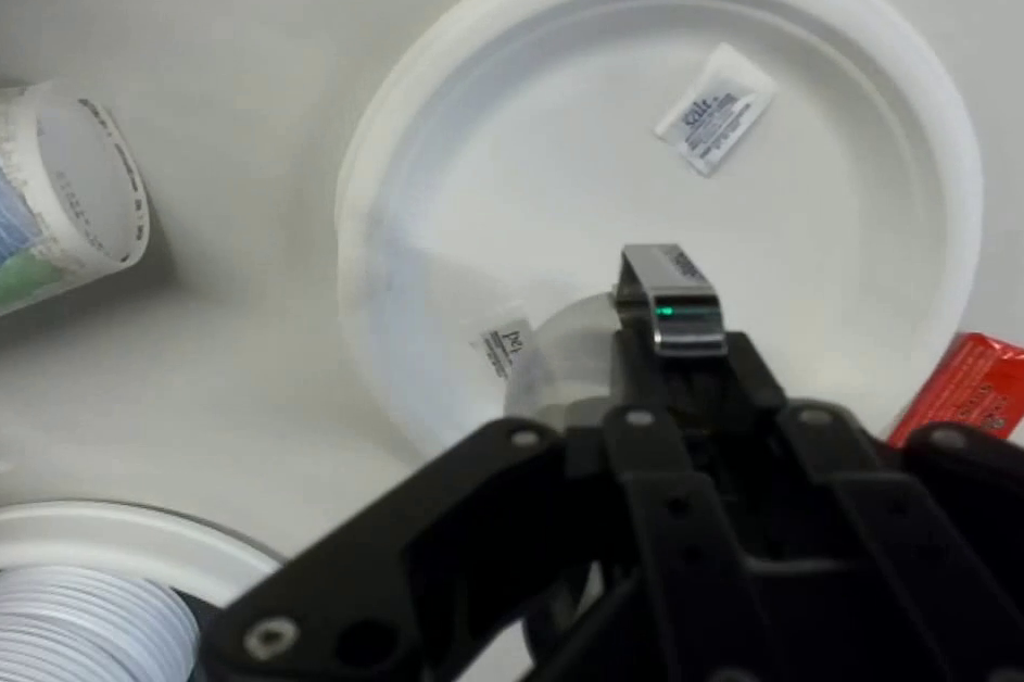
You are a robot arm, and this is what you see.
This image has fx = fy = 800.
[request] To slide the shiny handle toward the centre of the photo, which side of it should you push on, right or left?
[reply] right
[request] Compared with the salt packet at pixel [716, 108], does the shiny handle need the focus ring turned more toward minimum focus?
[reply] yes
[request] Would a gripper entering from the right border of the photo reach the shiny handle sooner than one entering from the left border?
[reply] yes
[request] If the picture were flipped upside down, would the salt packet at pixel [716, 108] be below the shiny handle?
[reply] yes
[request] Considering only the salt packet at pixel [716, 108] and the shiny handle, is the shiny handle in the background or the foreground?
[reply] the foreground
